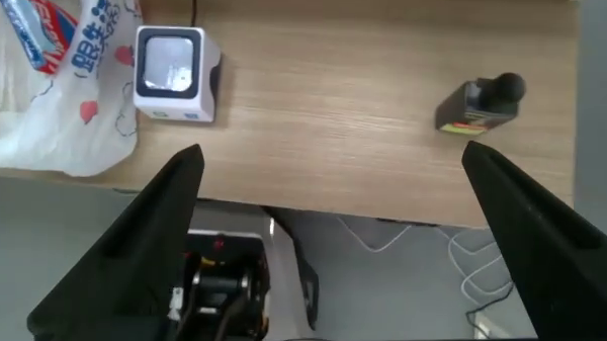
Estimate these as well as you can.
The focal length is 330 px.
Estimate how far pixel (299, 220) lies from pixel (385, 247) in the physical scene. (Unit: inches) Format: JSON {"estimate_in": 12.7}
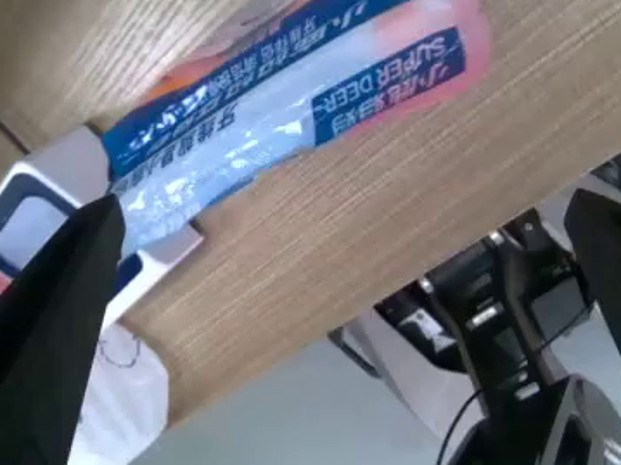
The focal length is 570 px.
Estimate how far pixel (127, 434) lies from pixel (334, 460) in the physical scene. (Unit: inches) Format: JSON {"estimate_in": 46.0}
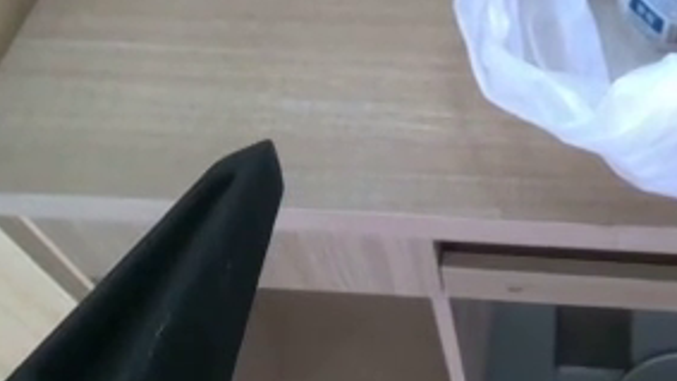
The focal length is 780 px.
Estimate how far pixel (489, 61) lies from pixel (137, 34) in the physical scene. (Unit: inches) Format: JSON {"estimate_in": 10.9}
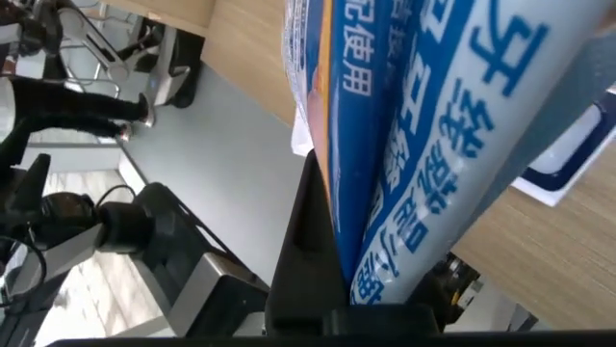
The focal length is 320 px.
Estimate how far pixel (490, 239) lies from pixel (250, 223) in the physical scene. (Unit: inches) Format: JSON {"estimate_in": 56.5}
